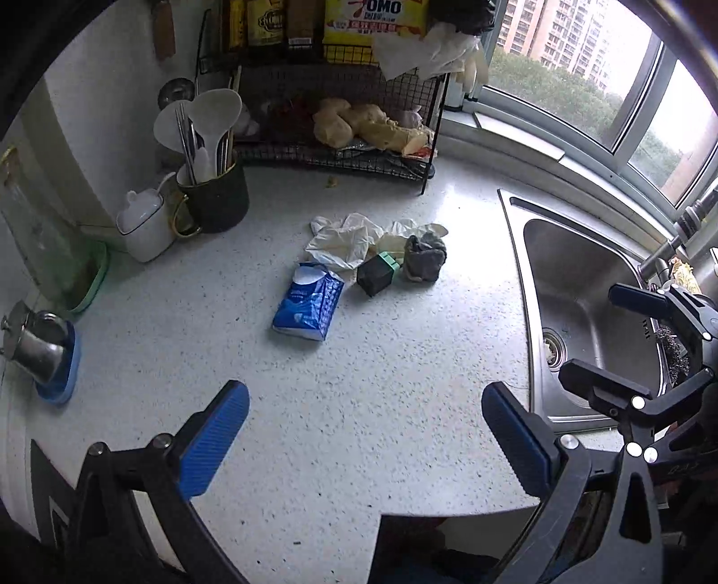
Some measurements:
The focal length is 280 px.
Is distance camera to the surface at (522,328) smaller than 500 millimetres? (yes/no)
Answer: Yes
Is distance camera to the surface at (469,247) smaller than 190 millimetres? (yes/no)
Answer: No
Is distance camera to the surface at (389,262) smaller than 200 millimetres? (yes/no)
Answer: No
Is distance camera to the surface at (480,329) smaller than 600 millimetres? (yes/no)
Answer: Yes
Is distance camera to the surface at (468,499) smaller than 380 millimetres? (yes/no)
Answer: Yes
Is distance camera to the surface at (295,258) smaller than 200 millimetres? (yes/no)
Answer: No
